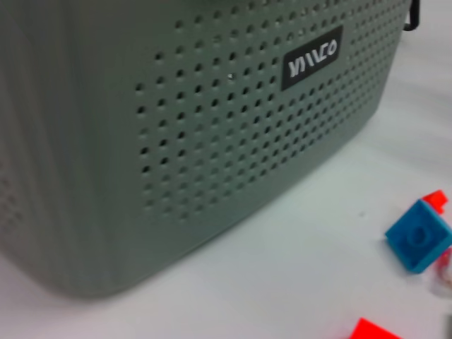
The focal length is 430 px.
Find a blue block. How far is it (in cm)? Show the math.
Location: (419, 236)
Endpoints: (398, 257), (440, 217)
Span in the image = √((440 − 398)² + (257 − 217)²) = 58 px
Physical span ≈ 3.4 cm
Depth = focal length × physical span / span in the image = 430 × 3.4 / 58 = 25.2 cm
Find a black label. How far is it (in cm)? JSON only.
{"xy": [309, 58], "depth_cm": 24.6}
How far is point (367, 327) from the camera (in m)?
0.209
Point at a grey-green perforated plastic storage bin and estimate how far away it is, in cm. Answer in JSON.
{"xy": [157, 118], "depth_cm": 18.7}
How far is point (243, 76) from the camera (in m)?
0.211
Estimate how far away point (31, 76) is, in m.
0.143
